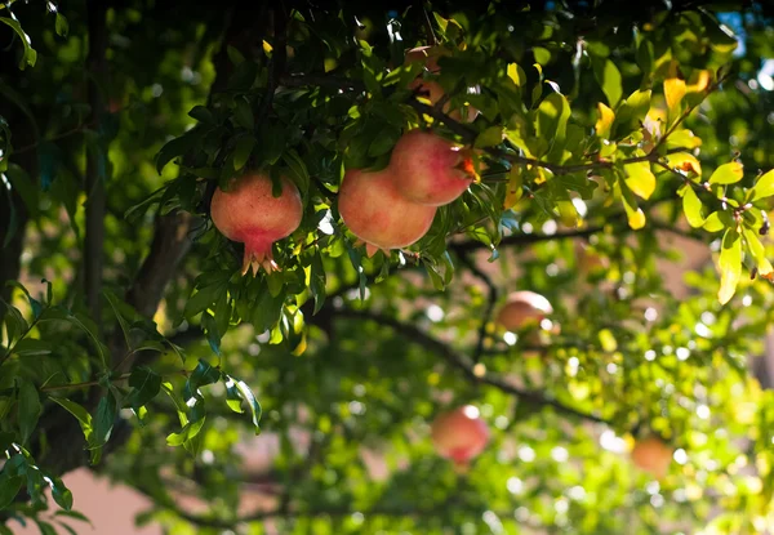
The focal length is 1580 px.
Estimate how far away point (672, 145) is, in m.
1.327
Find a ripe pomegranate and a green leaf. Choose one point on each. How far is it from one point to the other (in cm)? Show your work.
Ripe pomegranate: at (257, 217), depth ≈ 136.1 cm
Green leaf: at (729, 266), depth ≈ 140.0 cm
Difference across the image ≈ 41.8 cm
Depth difference = 140.0 − 136.1 = 3.9 cm
Distance = √(difference across the image² + depth difference²) = √(41.8² + 3.9²) = 42.0 cm
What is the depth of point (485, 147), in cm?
132.1
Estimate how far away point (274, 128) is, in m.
1.387
